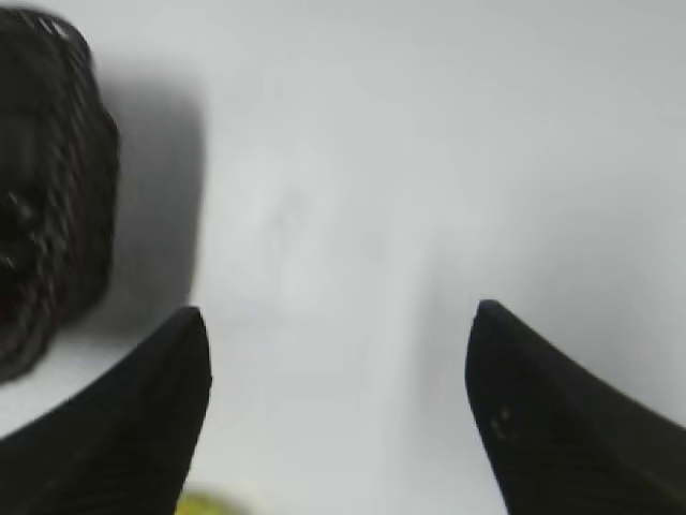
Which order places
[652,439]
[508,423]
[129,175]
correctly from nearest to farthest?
[652,439] → [508,423] → [129,175]

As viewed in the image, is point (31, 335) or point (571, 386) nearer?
point (571, 386)

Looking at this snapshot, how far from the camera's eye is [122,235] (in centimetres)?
34.0

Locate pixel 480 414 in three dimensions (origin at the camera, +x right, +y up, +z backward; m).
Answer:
(0.028, -0.037, -0.111)

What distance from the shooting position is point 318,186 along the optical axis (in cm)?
32.8

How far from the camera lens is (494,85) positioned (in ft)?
1.02

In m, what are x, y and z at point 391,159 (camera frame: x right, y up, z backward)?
(0.029, 0.048, -0.324)

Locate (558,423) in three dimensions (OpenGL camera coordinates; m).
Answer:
(0.031, -0.027, -0.076)

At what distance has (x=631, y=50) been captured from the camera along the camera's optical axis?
30.1 cm

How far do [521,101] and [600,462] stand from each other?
27.4 centimetres

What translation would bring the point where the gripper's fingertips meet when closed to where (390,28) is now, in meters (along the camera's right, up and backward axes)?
(0.029, 0.153, -0.200)

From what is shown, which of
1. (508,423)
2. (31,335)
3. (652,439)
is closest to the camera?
(652,439)

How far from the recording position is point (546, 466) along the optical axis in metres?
0.08

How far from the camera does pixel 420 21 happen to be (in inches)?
12.53

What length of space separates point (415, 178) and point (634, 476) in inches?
10.53

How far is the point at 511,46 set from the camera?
31.0 cm

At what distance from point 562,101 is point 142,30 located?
0.881 feet

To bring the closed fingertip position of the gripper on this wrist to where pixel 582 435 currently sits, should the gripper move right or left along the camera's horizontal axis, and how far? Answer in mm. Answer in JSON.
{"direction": "right", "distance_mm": 33}

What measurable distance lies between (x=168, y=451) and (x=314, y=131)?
0.846 ft

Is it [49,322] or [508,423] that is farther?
[49,322]

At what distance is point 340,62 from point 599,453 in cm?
29.8

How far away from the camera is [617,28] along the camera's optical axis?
30.3 cm

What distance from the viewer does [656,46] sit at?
0.981 ft

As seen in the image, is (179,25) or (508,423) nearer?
(508,423)

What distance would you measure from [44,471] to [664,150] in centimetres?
32.6

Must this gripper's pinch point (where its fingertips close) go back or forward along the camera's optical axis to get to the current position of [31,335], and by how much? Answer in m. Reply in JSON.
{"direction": "forward", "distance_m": 0.125}

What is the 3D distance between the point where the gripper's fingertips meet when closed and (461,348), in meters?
0.20
